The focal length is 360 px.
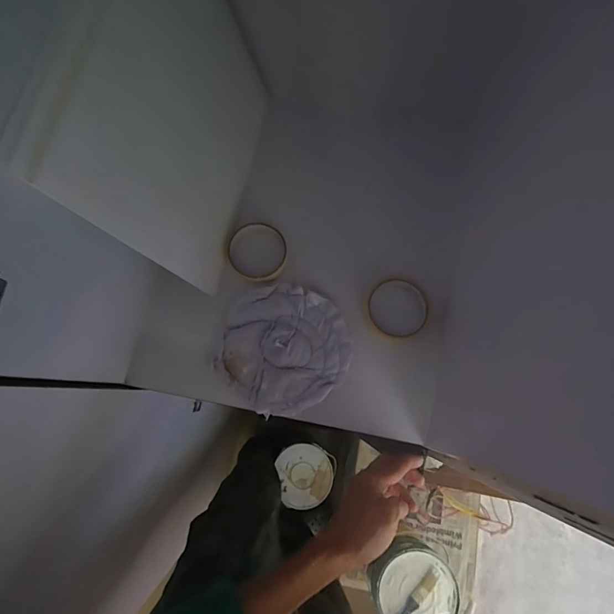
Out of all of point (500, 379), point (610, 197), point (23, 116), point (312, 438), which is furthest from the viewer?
point (312, 438)

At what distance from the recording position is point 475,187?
0.570 meters

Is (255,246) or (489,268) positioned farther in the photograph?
(489,268)

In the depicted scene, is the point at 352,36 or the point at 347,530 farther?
the point at 352,36

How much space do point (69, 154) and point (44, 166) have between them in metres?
0.036

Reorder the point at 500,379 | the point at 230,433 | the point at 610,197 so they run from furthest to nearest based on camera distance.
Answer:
the point at 230,433 > the point at 500,379 > the point at 610,197

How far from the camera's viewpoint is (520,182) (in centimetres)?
53.9

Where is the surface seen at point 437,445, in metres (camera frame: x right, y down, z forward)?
(0.226, 0.238, 0.621)

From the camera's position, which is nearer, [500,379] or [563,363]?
[563,363]

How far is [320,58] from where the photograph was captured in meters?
0.509

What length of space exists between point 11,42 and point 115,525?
58.5 centimetres

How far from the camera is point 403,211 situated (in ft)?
2.021

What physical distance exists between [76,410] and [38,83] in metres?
0.285

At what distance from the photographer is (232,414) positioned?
4.715 feet

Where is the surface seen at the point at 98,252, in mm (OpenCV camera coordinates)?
(-229, -60, 394)

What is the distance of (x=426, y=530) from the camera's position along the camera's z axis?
102.6cm

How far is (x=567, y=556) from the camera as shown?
122.9cm

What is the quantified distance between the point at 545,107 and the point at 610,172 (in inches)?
4.74

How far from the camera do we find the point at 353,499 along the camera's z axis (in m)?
0.385

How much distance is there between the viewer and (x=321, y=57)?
1.668 feet

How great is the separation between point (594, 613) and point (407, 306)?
4.908 feet

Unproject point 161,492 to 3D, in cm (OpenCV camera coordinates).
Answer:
(-28.7, 36.6, 71.1)

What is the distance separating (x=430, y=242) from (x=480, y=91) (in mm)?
225
